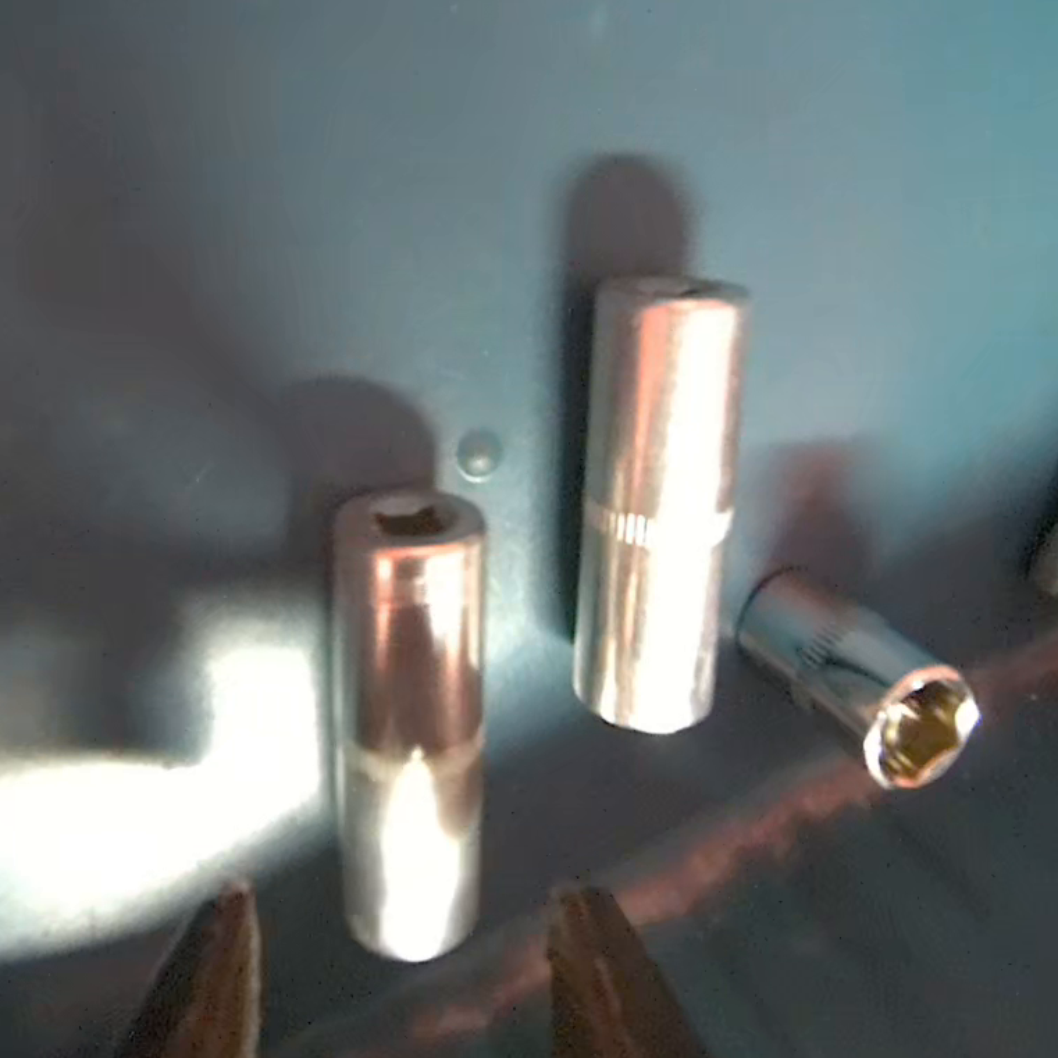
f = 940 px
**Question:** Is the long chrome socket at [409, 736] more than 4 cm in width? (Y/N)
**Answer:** N

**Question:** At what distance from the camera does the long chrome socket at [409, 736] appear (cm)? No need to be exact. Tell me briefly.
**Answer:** The distance between the lens and the long chrome socket at [409, 736] is 10 cm.

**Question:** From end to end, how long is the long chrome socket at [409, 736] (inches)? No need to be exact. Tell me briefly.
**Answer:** Tip to tip, the long chrome socket at [409, 736] measures about 2 in.

